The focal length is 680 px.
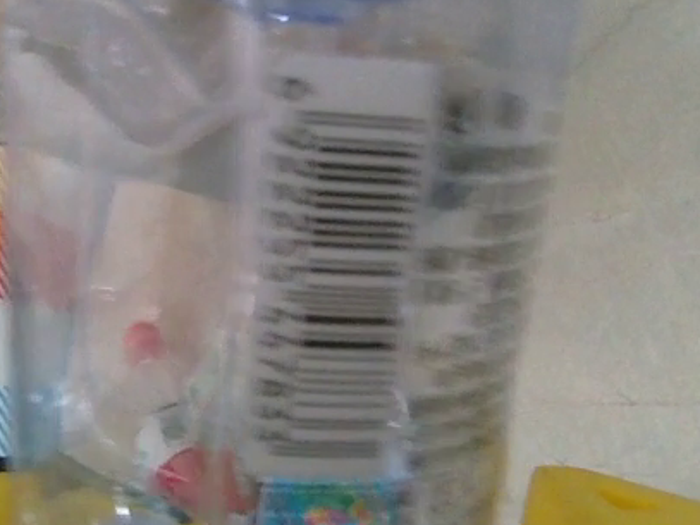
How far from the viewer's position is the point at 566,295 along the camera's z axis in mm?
318

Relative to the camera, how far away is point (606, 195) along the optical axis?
0.315 m

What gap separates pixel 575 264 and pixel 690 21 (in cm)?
11.5

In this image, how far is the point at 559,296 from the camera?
319 mm

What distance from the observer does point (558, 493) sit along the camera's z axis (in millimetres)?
87

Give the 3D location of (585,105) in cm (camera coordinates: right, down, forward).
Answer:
(11.0, -7.4, 33.0)

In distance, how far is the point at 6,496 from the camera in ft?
0.259

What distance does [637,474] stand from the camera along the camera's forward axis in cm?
28.2

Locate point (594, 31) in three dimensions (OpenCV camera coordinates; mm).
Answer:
(116, -111, 337)

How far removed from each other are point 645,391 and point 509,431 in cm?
6.1

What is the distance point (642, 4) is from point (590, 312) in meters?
0.144

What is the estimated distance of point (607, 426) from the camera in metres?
0.293

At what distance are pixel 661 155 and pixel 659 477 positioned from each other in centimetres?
13.2

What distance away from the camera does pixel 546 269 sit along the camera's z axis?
1.072ft

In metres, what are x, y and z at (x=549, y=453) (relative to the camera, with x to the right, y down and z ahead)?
(0.086, 0.083, 0.307)

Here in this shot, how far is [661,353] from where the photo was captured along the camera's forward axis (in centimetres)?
28.6
